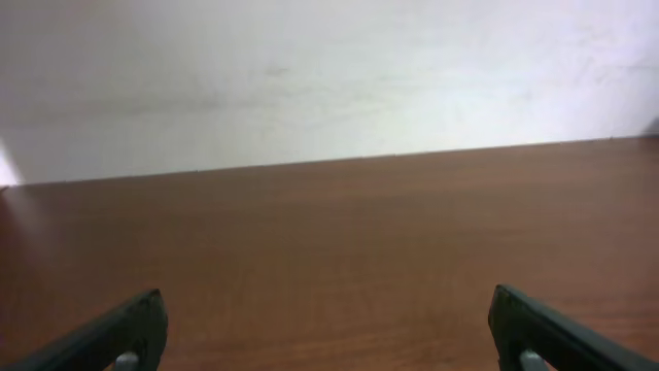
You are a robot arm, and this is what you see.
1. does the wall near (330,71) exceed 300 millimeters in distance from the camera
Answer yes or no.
yes
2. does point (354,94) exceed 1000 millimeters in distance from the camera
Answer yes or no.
no
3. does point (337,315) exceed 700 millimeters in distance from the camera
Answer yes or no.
no
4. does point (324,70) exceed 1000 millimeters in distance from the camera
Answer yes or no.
no
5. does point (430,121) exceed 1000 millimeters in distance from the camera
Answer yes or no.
no
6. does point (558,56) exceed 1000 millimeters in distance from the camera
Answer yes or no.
no
